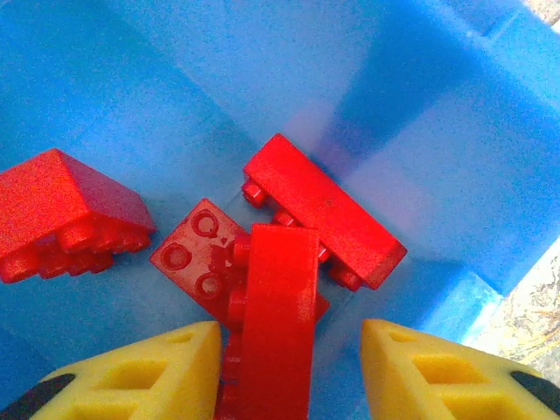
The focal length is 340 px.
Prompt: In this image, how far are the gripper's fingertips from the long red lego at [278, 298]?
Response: 0.017 meters

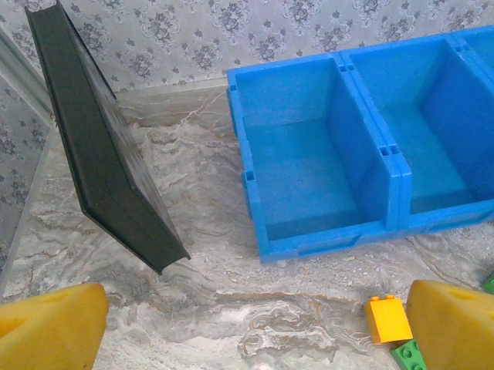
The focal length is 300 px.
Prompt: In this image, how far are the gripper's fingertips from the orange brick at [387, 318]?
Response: 0.271 meters

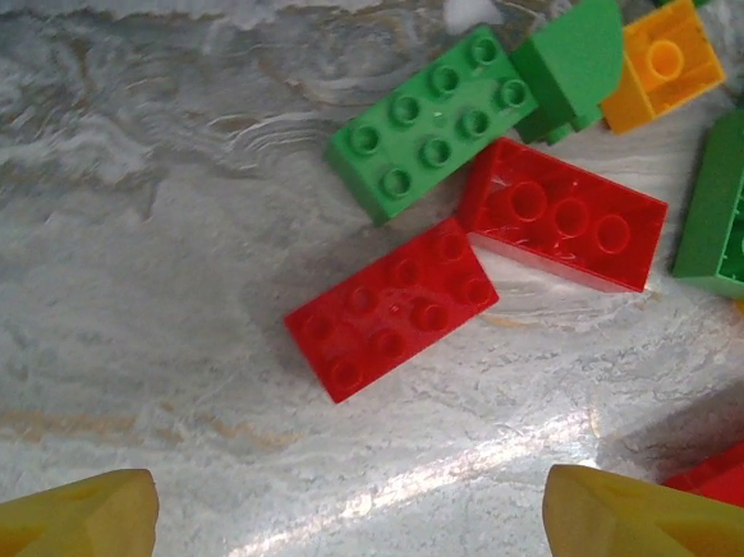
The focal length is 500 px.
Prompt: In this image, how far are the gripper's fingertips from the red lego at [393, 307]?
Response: 0.073 meters

